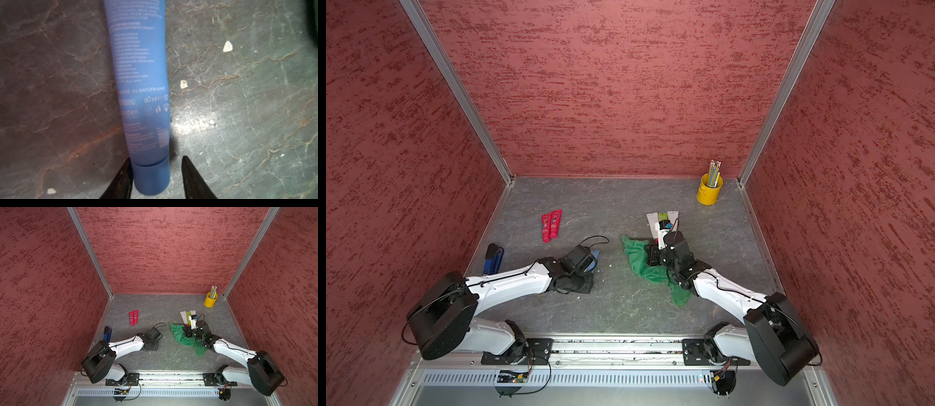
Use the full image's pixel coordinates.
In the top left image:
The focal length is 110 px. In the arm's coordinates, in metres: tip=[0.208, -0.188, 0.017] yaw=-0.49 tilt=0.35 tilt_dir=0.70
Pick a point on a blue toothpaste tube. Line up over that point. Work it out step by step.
Blue toothpaste tube: pixel (141, 86)
Spot straight below the gripper: (158, 161)
Offset right in the image ~ -0.012 m
Offset up in the image ~ 0.061 m
Image right, in the arm's axes = (cos(yaw), sin(yaw)) = (cos(-0.49), sin(-0.49)) = (0.882, -0.471)
Image up, in the arm's axes = (-sin(yaw), cos(yaw)) = (0.471, 0.882)
Move = offset right * image right + offset up * image up = -0.012 * (0.882, -0.471) + 0.061 * (0.471, 0.882) = (0.018, 0.059) m
Goal = tip + move = (0.208, -0.188) + (0.018, 0.059) = (0.226, -0.129) m
Length of the move = sqrt(0.018**2 + 0.059**2) = 0.062 m
Lined up already (within 0.02 m)? 0.062 >= 0.02, so no
